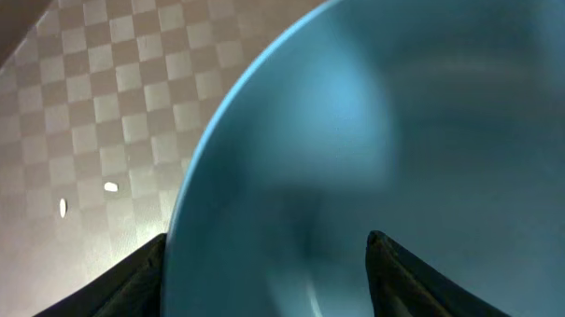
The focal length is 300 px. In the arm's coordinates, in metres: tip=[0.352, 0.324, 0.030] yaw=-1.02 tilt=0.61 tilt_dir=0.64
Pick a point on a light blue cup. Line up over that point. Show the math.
Light blue cup: pixel (385, 130)
Spot straight below the gripper: (265, 250)
Offset right in the image: about 0.048 m
Offset up in the image: about 0.046 m
Image right, in the arm's axes = (cos(yaw), sin(yaw)) = (cos(-1.02), sin(-1.02)) = (0.523, -0.852)
Image up, in the arm's axes = (-sin(yaw), cos(yaw)) = (0.852, 0.523)
Move = offset right * image right + offset up * image up = 0.048 * (0.523, -0.852) + 0.046 * (0.852, 0.523) = (0.064, -0.017) m
Target = tip + move = (0.352, 0.324) + (0.064, -0.017) = (0.416, 0.307) m
Distance to move = sqrt(0.064^2 + (-0.017)^2) = 0.066 m
Lined up before the move (within 0.02 m)? 0.066 >= 0.02, so no
